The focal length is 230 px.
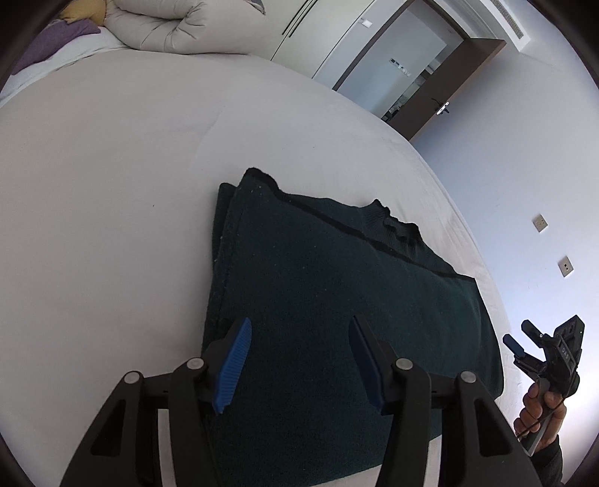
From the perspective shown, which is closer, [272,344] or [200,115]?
[272,344]

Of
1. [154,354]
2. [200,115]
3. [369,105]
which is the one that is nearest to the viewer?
[154,354]

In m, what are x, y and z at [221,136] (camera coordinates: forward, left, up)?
(0.252, 0.101, 0.158)

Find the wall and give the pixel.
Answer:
(532, 157)

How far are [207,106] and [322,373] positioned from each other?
0.382 m

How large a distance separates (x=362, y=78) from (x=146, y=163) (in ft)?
10.307

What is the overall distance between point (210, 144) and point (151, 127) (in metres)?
0.083

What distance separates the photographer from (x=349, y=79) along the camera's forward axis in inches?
84.47

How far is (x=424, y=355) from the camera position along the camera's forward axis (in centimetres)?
19.6

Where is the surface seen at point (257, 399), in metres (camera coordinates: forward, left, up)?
(0.113, 0.025, -0.080)

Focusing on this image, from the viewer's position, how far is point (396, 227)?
0.319 metres

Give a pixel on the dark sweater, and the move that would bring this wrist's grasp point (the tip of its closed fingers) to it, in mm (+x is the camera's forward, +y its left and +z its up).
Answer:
(337, 300), offset (47, -29, 3)

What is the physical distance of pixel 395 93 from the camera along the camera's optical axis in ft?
8.595

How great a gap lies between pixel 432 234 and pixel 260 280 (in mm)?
412

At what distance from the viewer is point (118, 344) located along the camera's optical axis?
3.74 inches

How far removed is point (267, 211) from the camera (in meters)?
0.192

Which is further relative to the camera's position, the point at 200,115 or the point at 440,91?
the point at 440,91

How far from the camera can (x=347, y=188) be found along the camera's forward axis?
328 mm

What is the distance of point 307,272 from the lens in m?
0.179
